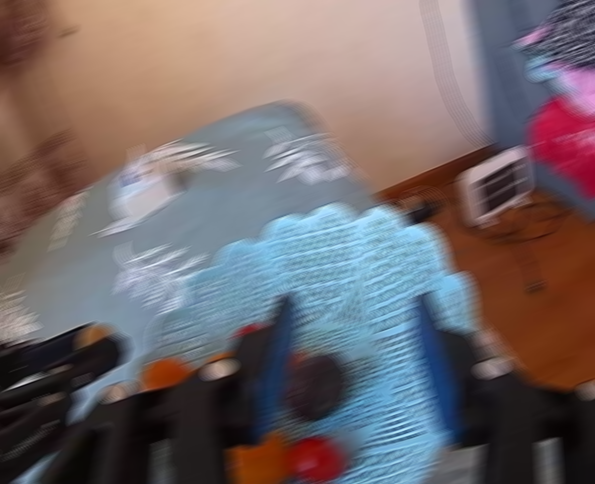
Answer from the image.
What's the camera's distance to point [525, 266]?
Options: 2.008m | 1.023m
1.023m
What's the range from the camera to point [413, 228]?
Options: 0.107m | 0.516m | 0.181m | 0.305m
0.181m
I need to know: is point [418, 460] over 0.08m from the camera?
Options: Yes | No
Yes
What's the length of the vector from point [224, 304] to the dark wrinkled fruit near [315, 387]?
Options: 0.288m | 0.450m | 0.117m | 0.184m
0.117m
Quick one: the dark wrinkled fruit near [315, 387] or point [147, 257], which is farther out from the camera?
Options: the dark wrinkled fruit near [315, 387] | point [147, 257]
point [147, 257]
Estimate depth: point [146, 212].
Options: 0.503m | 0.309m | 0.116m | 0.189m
0.503m
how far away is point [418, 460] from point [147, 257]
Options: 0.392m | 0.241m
0.392m
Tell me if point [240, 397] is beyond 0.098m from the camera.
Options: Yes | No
No
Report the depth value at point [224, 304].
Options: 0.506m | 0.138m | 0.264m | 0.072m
0.264m
